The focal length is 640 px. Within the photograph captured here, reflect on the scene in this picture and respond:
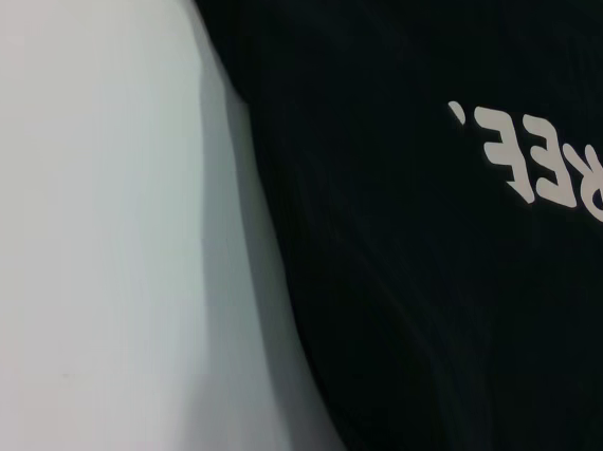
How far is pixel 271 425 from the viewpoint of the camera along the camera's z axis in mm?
205

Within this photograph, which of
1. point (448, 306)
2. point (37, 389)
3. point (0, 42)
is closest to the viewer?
point (37, 389)

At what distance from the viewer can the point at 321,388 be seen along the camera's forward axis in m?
0.223

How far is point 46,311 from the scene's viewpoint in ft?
0.589

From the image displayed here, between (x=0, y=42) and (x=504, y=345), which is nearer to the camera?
(x=0, y=42)

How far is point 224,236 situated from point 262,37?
84mm

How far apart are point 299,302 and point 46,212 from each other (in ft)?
0.287

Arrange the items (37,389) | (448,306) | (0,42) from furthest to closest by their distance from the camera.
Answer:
(448,306) > (0,42) > (37,389)

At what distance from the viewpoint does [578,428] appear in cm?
26.9

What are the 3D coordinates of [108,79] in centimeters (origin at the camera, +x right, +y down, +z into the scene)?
(-6.6, -5.0, 22.1)

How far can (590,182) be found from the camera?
0.349 metres

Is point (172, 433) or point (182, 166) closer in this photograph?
point (172, 433)

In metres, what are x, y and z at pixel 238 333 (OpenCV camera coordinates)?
(-0.021, 0.036, 0.211)

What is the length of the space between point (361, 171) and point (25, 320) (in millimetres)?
131

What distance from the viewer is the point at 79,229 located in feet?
0.638

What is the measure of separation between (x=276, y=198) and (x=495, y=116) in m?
0.142

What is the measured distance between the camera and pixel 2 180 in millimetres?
187

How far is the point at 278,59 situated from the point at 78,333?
131 millimetres

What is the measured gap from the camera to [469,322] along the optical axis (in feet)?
0.826

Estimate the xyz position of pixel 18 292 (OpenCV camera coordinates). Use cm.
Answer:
(-7.8, 1.8, 17.7)

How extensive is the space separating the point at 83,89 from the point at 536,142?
0.740ft

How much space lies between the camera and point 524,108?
1.116 ft

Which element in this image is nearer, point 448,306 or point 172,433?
point 172,433
